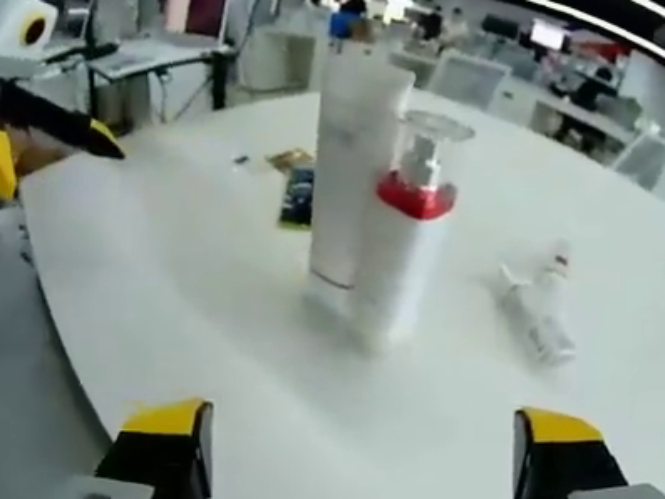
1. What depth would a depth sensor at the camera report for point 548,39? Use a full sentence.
The camera sees point 548,39 at a depth of 144.4 inches.
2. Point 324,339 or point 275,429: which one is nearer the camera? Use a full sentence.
Between point 324,339 and point 275,429, the one more in the foreground is point 275,429.
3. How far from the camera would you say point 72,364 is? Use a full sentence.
The picture puts point 72,364 at a depth of 8.0 inches.
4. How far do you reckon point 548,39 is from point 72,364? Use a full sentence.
Point 548,39 and point 72,364 are 222.1 inches apart.
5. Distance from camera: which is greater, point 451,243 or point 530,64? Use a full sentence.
In this photo, of point 451,243 and point 530,64, the more distant one is point 530,64.
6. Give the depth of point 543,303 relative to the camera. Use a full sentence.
The z-distance from the camera to point 543,303 is 10.7 inches.
